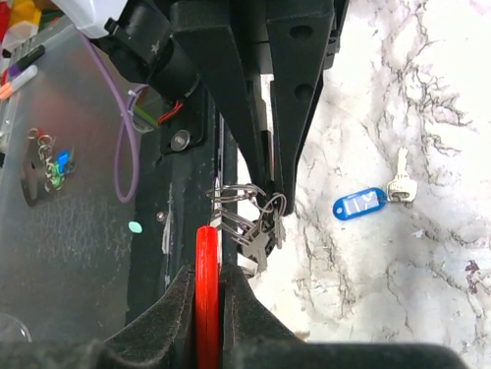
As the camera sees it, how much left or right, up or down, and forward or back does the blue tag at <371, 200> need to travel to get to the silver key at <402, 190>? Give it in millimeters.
23 mm to the right, then 8 mm up, then 10 mm back.
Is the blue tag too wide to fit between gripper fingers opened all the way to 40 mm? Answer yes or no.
No.
